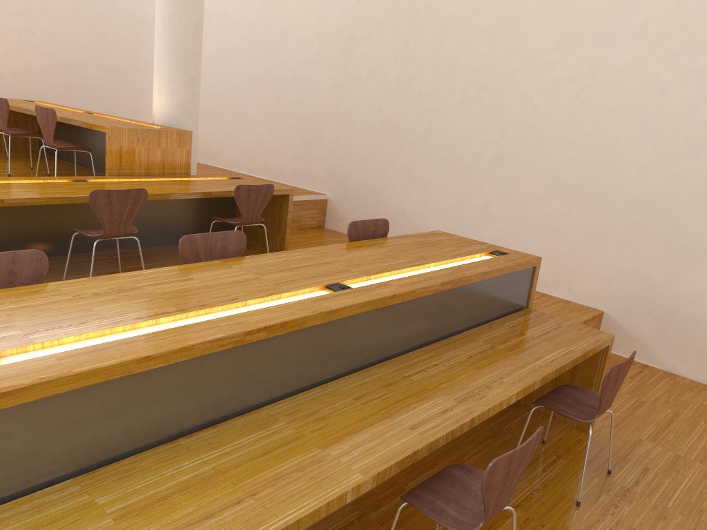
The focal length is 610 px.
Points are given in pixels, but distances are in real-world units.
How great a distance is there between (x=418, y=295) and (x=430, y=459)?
904 mm

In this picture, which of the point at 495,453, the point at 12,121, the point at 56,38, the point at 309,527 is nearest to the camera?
the point at 309,527

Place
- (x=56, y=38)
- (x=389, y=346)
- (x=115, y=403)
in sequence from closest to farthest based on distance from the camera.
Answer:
(x=115, y=403) → (x=389, y=346) → (x=56, y=38)

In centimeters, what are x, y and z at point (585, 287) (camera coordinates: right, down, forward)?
(189, 18, 498)

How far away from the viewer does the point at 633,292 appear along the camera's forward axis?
4739 millimetres

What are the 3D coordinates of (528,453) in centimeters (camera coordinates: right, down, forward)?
(58, 62, 203)

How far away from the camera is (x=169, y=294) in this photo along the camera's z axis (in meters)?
2.30

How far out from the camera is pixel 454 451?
318 centimetres

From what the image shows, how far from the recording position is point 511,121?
5.24 meters

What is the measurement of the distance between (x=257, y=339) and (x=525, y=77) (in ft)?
13.0

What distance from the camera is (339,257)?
3.13m

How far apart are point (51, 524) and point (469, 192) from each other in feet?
15.3

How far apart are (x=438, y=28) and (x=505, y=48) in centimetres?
74

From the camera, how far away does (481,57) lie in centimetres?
536

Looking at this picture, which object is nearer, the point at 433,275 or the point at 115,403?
the point at 115,403

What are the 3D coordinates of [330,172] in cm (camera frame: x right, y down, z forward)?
(-25, -102, 671)

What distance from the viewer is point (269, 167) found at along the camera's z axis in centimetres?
737

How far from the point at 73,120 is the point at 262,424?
4.08 m

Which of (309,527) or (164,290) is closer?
(164,290)

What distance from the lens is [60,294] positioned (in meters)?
2.17

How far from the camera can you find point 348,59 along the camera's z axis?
6359mm

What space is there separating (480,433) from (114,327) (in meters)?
2.20

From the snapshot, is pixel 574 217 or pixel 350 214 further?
pixel 350 214
